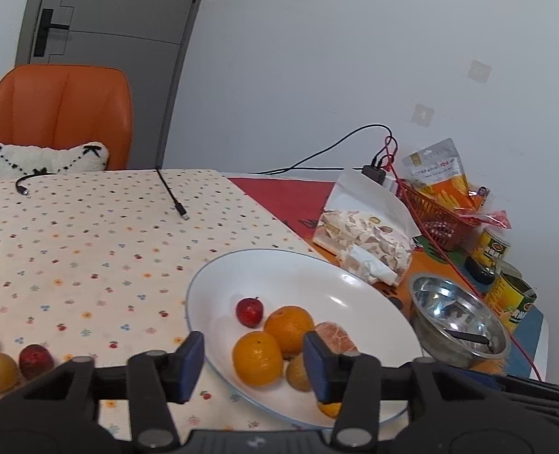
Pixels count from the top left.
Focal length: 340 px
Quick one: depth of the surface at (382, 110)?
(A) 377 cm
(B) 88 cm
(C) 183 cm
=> (B) 88 cm
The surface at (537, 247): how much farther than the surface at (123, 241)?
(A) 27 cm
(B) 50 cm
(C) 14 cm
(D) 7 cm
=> (A) 27 cm
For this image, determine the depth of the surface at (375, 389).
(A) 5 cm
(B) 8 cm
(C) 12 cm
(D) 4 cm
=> (B) 8 cm
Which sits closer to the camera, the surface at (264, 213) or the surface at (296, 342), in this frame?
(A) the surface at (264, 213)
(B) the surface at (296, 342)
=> (B) the surface at (296, 342)
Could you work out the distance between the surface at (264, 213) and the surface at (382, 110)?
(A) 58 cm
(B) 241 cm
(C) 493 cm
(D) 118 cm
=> (A) 58 cm
